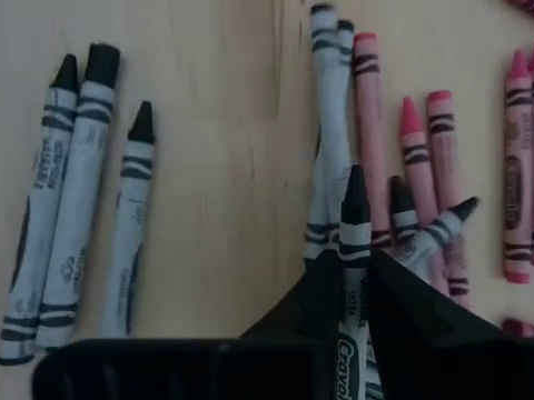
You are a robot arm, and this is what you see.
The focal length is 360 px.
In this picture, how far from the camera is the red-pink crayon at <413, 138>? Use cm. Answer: Approx. 12.9cm
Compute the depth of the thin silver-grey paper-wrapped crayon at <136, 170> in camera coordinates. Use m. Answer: Approx. 0.108m
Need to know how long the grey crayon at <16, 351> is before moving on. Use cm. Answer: Approx. 8.9cm
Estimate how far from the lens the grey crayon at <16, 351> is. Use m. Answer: Approx. 0.099m
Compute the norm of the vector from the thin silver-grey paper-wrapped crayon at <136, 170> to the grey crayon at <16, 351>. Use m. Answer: Approx. 0.060m
